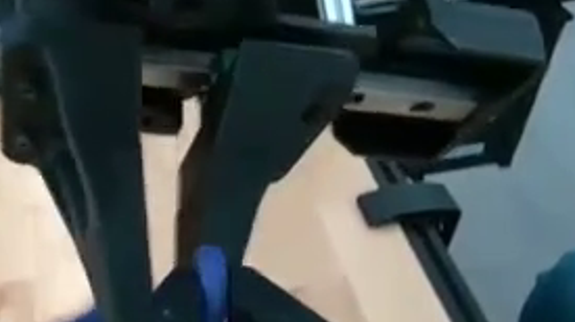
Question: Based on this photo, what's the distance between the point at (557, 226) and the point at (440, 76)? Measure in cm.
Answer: Close to 145.3 centimetres.

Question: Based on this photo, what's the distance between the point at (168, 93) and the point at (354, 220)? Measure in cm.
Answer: Close to 28.7 centimetres.

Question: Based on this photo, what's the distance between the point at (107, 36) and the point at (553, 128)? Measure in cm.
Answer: Close to 176.7 centimetres.

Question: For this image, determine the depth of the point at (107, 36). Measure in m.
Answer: 0.136 metres from the camera.

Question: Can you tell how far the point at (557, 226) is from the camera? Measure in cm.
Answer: Looks like 153.2 centimetres.

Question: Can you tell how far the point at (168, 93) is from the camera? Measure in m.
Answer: Somewhere near 0.174 metres.

